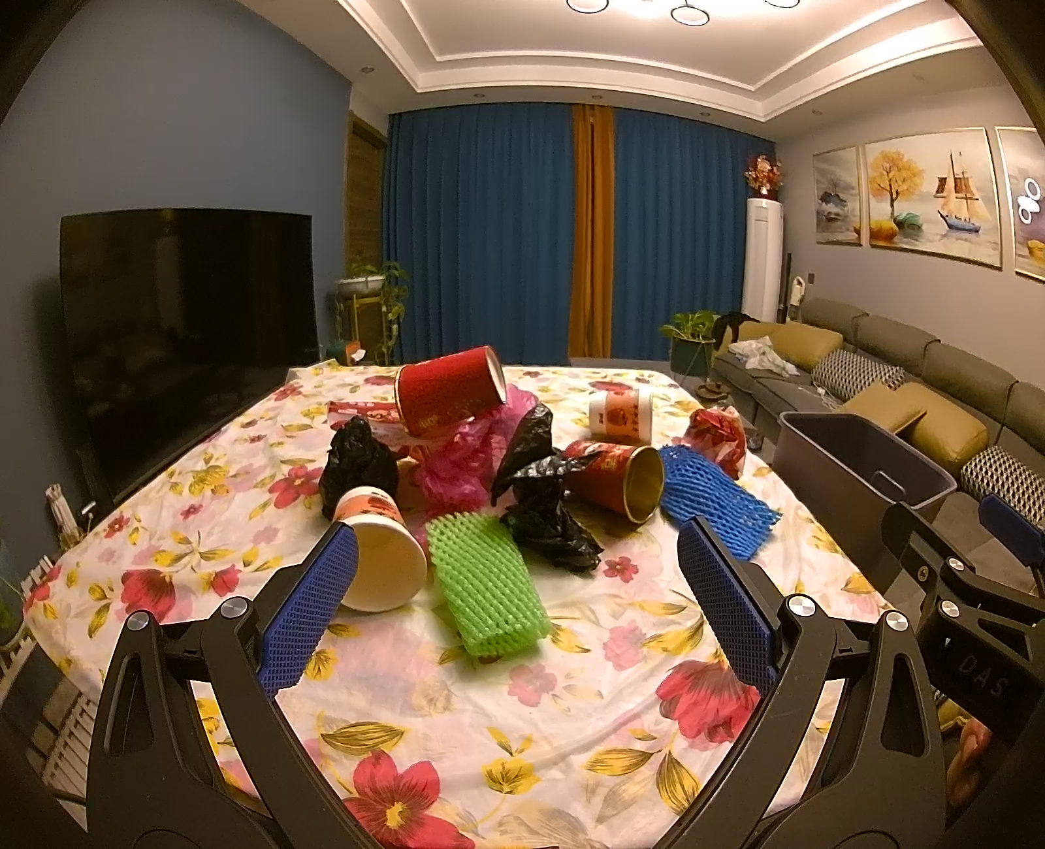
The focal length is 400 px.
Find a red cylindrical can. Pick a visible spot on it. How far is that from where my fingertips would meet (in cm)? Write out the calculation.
Where the fingertips would meet: pixel (518, 520), depth ≈ 13.1 cm
Red cylindrical can: pixel (448, 390), depth ≈ 34.0 cm
Forward = object depth − fingertip depth = 34.0 − 13.1 = 20.9 cm
Right of the fingertips ≈ -6.0 cm
Down from the fingertips ≈ -5.7 cm
Straight-line distance = √(forward² + right² + down²) = √(20.9² + (-6.0)² + (-5.7)²) = 22.5 cm
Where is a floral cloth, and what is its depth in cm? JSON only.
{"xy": [586, 741], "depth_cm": 17.1}
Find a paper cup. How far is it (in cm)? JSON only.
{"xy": [393, 567], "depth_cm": 24.9}
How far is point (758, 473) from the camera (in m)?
0.435
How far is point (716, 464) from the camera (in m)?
0.387
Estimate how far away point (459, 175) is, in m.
2.914
